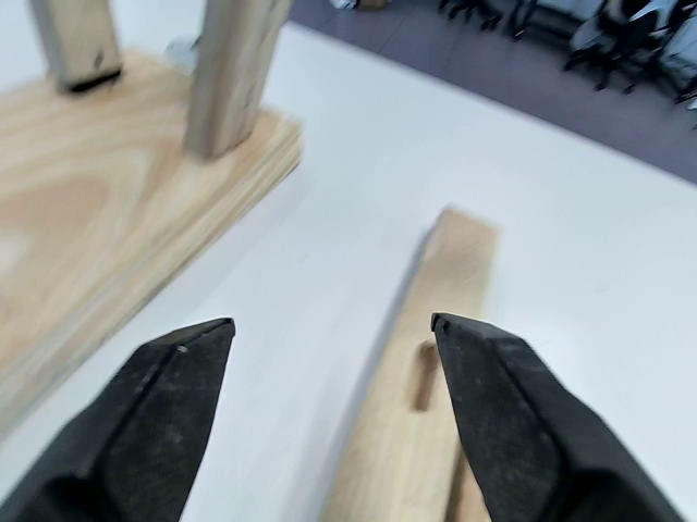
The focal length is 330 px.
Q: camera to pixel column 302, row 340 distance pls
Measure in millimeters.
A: 169
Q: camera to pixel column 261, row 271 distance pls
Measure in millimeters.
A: 189
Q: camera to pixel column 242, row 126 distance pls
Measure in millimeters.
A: 194
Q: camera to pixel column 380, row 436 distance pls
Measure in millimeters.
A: 132
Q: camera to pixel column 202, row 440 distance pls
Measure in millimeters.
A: 78
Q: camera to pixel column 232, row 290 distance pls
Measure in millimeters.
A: 178
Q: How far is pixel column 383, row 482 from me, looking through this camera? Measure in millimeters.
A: 123
